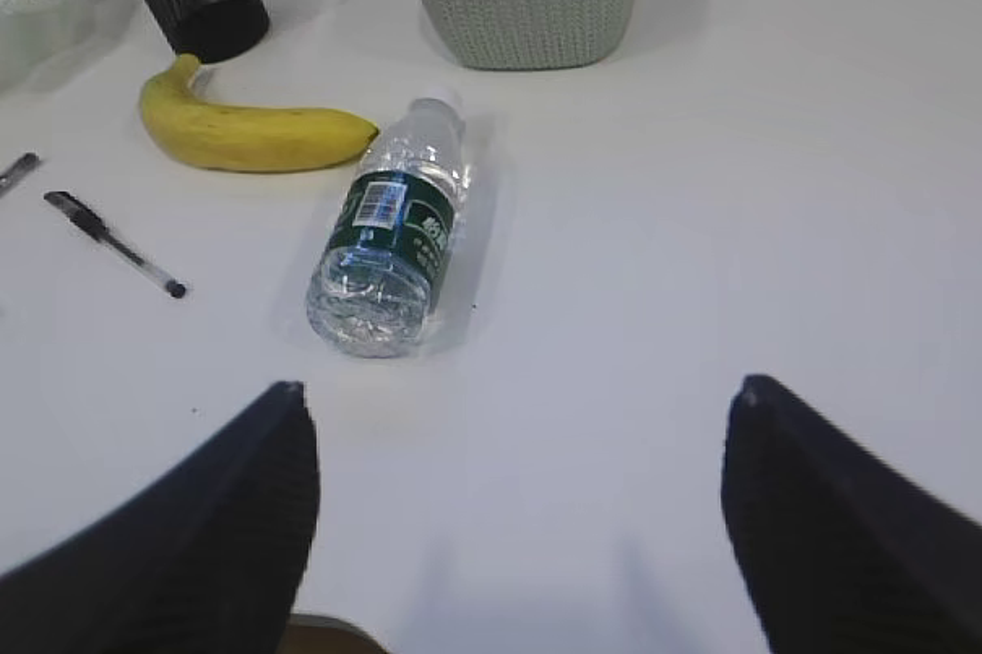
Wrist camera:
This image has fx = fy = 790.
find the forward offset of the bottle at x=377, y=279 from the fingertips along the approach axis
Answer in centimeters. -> 24.5 cm
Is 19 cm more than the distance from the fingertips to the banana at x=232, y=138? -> No
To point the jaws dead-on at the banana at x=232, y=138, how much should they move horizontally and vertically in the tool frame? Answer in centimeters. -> Left: 17.3 cm, down: 8.4 cm
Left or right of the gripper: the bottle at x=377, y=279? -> Left
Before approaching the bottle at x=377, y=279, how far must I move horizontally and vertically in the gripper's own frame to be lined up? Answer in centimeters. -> Left: 6.3 cm, down: 10.8 cm
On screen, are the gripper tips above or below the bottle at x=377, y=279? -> Below
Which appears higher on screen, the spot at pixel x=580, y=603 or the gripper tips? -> The gripper tips
